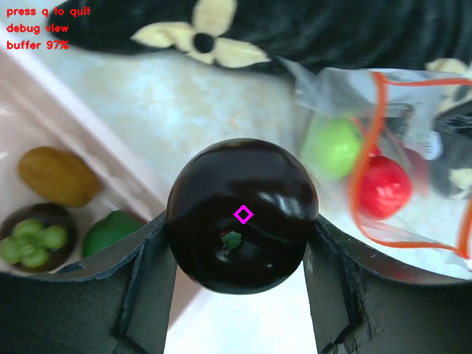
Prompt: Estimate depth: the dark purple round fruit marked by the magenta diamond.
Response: approximately 0.105 m

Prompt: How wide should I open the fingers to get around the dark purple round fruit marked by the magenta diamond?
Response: approximately 0.057 m

